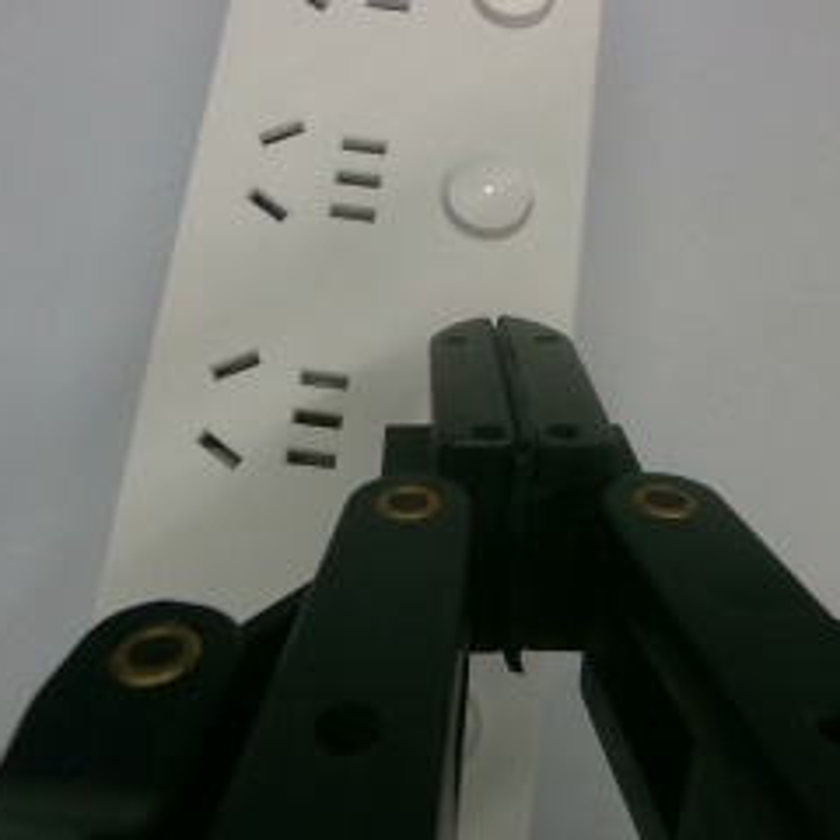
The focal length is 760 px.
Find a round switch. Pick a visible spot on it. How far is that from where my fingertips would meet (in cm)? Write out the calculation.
Where the fingertips would meet: pixel (509, 433), depth ≈ 11.2 cm
Round switch: pixel (488, 194), depth ≈ 13.4 cm
Forward = object depth - fingertip depth = 13.4 - 11.2 = 2.2 cm
Right of the fingertips ≈ -0.2 cm
Down from the fingertips ≈ -4.2 cm
Total distance = √(forward² + right² + down²) = √(2.2² + (-0.2)² + (-4.2)²) = 4.7 cm
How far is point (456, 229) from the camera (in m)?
0.134
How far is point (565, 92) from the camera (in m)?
0.141
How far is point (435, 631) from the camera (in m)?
0.059
